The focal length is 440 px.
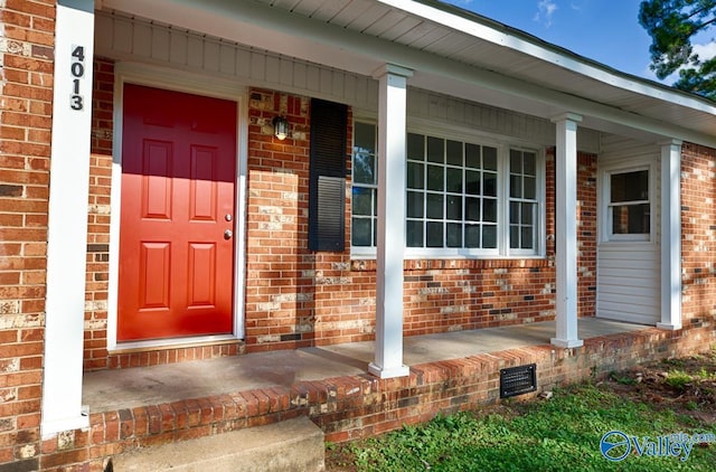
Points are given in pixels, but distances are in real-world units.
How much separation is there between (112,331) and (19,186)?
4.72 ft

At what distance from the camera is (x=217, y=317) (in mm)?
3562

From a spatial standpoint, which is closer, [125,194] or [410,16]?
[410,16]

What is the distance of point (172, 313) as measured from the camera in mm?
3391

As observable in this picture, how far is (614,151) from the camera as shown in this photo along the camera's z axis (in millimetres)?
5836

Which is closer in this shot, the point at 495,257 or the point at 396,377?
the point at 396,377

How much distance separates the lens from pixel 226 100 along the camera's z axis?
11.8 feet

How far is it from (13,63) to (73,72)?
230 mm

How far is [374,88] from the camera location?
418 cm

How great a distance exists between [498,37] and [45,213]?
298cm

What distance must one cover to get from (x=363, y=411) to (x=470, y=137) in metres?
3.36

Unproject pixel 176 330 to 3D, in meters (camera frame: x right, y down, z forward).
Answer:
(-1.42, 0.74, 3.40)

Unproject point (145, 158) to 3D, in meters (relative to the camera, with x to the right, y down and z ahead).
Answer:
(-1.61, -0.59, 3.30)

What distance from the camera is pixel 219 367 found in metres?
3.18

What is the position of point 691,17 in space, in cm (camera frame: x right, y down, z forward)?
(684, -448, 894)

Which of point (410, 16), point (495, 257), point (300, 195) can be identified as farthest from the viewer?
point (495, 257)

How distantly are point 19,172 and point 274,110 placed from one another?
6.78 ft

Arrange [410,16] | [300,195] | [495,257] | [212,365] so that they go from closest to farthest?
[410,16], [212,365], [300,195], [495,257]

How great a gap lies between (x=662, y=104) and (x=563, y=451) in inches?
140

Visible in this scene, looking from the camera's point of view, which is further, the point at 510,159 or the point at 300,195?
the point at 510,159

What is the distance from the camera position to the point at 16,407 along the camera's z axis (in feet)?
6.57

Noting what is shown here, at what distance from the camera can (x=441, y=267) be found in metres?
4.61

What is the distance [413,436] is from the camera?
292 cm
